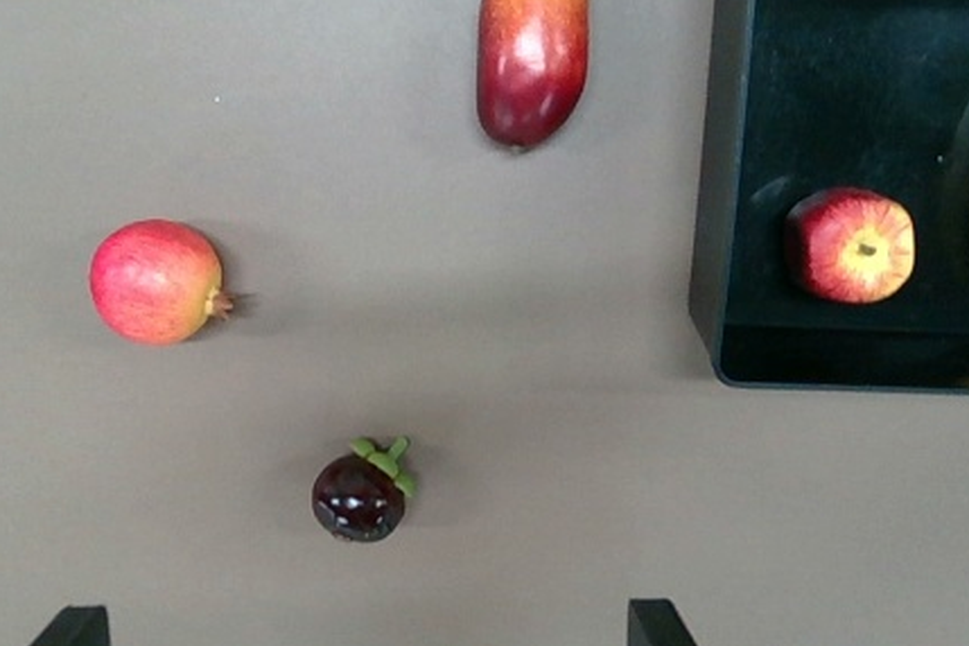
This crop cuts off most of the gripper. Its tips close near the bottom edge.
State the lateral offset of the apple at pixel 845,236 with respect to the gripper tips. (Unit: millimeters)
248 millimeters right
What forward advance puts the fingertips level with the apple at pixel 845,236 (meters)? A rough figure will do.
Approx. 0.34 meters
